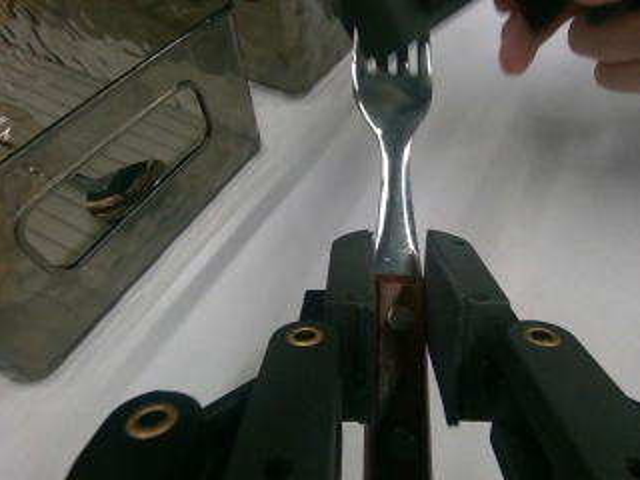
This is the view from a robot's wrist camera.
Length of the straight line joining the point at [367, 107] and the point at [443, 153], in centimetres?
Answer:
11.7 centimetres
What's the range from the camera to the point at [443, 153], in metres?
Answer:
0.226 metres
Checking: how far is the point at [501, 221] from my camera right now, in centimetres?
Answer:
19.8 centimetres
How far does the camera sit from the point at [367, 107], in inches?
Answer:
4.8 inches
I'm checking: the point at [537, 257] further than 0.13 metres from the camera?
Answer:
Yes
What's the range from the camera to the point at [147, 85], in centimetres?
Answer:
15.5 centimetres
